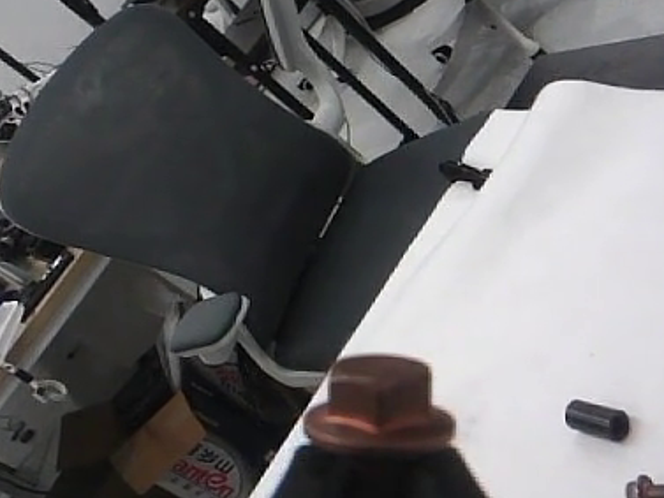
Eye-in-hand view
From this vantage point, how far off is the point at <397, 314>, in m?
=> Approximately 0.728 m
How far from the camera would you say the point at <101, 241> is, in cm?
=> Approximately 148.4 cm
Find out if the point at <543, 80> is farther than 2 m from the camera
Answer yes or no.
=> No
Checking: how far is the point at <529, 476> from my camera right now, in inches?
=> Approximately 20.0 in
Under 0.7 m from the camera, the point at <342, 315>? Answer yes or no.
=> No
